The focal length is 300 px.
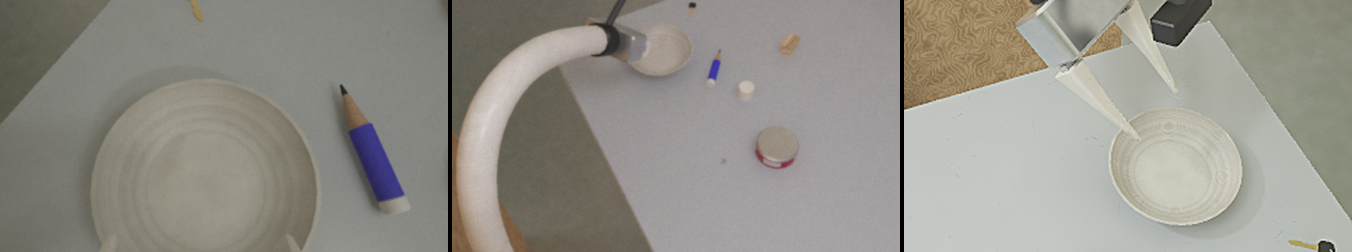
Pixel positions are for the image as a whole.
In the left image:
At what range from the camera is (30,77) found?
1181 mm

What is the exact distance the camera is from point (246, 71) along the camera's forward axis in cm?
27.2

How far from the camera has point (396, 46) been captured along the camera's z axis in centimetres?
29.1

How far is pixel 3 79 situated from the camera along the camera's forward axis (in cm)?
116.9

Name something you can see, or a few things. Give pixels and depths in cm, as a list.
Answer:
- marker (374, 160): 23.5 cm

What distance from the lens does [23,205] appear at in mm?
220

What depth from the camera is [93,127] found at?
0.24m

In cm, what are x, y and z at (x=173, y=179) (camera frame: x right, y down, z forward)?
(-4.1, 4.2, 23.2)

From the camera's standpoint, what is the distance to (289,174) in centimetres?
22.6

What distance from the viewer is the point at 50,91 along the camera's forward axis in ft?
0.83

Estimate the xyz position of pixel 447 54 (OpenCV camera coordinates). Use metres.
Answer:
(0.202, -0.064, 0.292)
